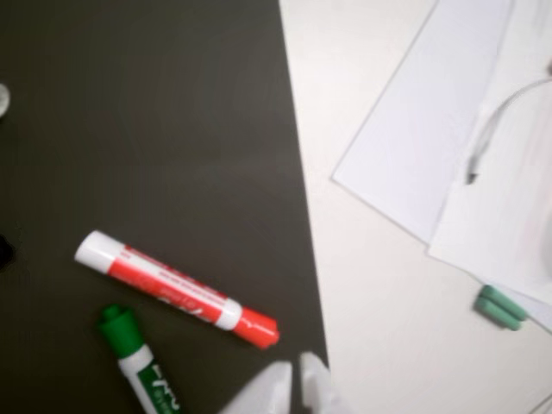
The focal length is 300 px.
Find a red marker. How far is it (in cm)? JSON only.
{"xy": [100, 252], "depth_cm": 16.3}
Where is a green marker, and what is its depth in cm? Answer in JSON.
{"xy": [117, 325], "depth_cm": 17.0}
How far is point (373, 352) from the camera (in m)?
0.222
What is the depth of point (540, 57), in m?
0.227
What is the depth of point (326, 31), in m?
0.197
